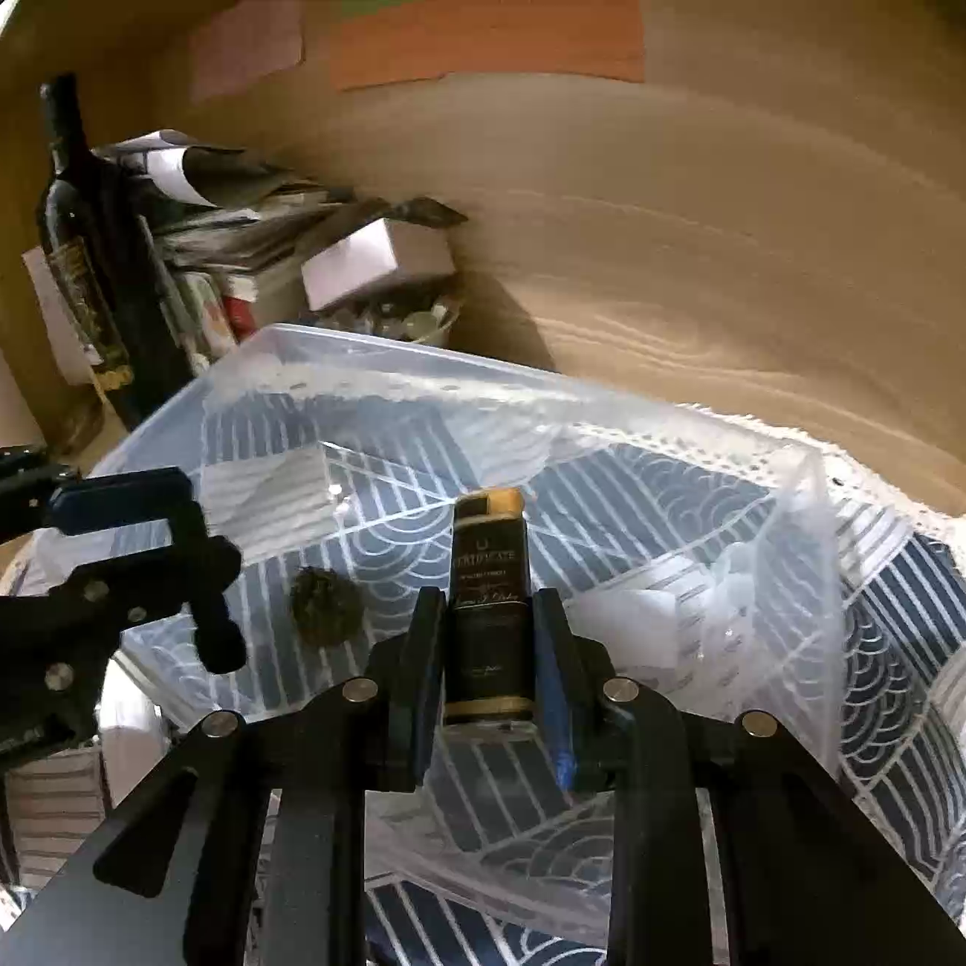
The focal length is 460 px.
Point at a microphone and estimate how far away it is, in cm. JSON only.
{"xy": [211, 588], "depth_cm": 12.0}
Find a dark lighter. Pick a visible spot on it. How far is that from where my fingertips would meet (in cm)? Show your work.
Where the fingertips would meet: pixel (488, 618), depth ≈ 12.9 cm
Dark lighter: pixel (487, 588), depth ≈ 11.8 cm
Ahead = object depth - fingertip depth = 11.8 - 12.9 = -1.1 cm
Right of the fingertips ≈ 0.0 cm
Down from the fingertips ≈ -1.1 cm
Distance = √(ahead² + right² + down²) = √((-1.1)² + 0.0² + (-1.1)²) = 1.6 cm
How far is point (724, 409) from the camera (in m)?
0.274
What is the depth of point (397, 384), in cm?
24.7
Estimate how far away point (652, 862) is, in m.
0.041
